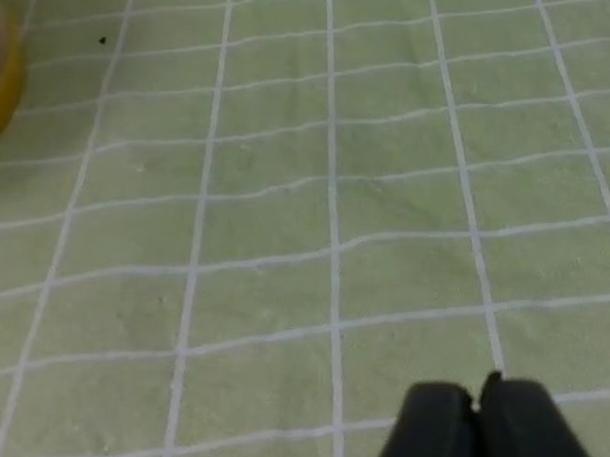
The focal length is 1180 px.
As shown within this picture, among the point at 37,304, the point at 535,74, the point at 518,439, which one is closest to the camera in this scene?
the point at 518,439

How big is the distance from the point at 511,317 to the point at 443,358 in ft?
0.087

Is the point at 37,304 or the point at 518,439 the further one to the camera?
the point at 37,304

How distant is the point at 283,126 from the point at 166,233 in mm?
72

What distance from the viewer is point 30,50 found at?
544 mm

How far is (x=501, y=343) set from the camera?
13.68 inches

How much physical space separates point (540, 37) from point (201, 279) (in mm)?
188

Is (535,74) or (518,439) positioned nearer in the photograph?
(518,439)

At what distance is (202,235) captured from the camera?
41.3cm

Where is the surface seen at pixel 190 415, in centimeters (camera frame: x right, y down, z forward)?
(-3.2, 5.3, 34.5)

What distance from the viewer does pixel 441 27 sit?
1.661 feet

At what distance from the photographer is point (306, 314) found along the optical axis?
1.219 ft

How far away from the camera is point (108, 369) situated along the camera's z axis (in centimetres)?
36.8

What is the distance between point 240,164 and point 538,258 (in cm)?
12.6

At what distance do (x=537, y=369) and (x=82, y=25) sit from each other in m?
0.309

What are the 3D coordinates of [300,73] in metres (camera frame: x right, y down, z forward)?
(-0.002, -0.065, 0.492)

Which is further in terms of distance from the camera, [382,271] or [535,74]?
[535,74]

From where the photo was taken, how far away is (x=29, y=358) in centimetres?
37.7

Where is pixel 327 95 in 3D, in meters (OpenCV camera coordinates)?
(0.009, -0.054, 0.475)

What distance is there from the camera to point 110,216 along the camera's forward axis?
1.412 ft

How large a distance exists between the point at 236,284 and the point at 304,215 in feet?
0.131

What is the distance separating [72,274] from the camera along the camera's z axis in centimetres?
40.8

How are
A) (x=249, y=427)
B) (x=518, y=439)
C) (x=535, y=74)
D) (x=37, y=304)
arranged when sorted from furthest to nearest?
(x=535, y=74)
(x=37, y=304)
(x=249, y=427)
(x=518, y=439)
